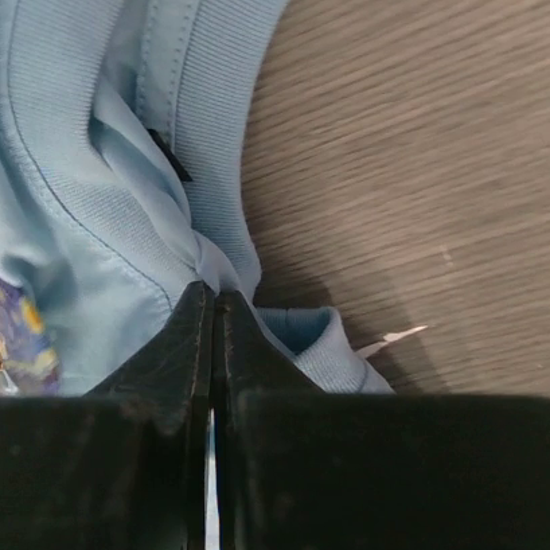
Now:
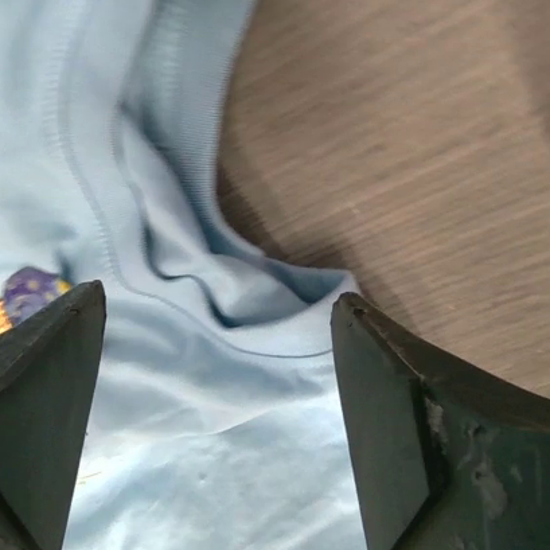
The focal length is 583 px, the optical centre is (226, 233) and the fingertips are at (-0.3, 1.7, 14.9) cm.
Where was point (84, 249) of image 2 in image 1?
[66, 267]
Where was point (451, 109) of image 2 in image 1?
out of view
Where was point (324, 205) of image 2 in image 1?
[408, 247]
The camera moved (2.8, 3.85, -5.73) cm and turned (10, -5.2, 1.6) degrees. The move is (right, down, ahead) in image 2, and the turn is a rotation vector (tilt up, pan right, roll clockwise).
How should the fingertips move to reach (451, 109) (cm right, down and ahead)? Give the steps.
In image 1: out of view, so can't triangulate
Estimated depth ≈ 18.2 cm
Right of the camera = (x − centre x) × depth / focal length = (451 − 226) × 18.2 / 583 = 7.0 cm
Down from the camera = (y − centre y) × depth / focal length = (109 − 233) × 18.2 / 583 = -3.9 cm
Offset = (right, down, depth) − fingertips = (7.0, -3.9, 18.2) − (-0.3, 1.7, 14.9) = (7.3, -5.6, 3.3) cm
Would closing now pinch that exact spot? no
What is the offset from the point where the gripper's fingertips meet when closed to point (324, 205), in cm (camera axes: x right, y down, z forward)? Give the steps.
In image 1: (408, 247)
Lens distortion: small
Without the rotation = (408, 247) rotated by (-10, 5.2, -1.6) degrees = (474, 346)
Disparity in x = 474 − 324 = 150 px
Pixels from centre = 474 − 226 = 248 px
Depth = (focal length × move right − pixels from centre × move ahead) / disparity = (583 × 2.8 − 248 × (-5.73)) / 150 = (1632.4 − (-1421.04)) / 150 = 3053.44 / 150 = 20.4 cm
Right of the camera = (x − centre x) × depth / focal length = (324 − 226) × 20.4 / 583 = 3.4 cm
Down from the camera = (y − centre y) × depth / focal length = (205 − 233) × 20.4 / 583 = -1.0 cm
Offset = (right, down, depth) − fingertips = (3.4, -1.0, 20.4) − (-0.3, 1.7, 14.9) = (3.7, -2.7, 5.5) cm
Would closing now pinch that exact spot? no
